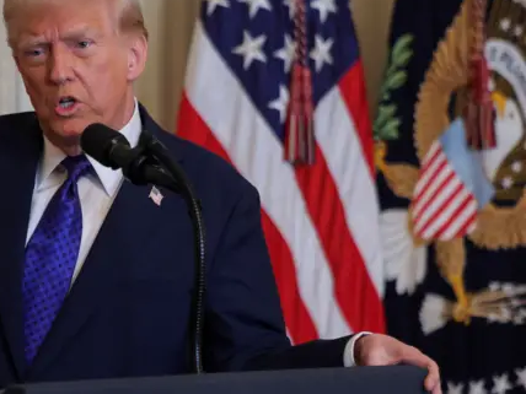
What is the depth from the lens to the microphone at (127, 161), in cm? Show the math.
Opposite edges: (83, 131), (183, 190)
Physical size across the view ≈ 14.4 cm
Size in pixels = √((183 − 83)² + (190 − 131)²) = 116 px
Focal length ≈ 3290 px
Depth = focal length × physical size ÷ size in pixels = 3290 × 14.4 ÷ 116 = 408.4 cm
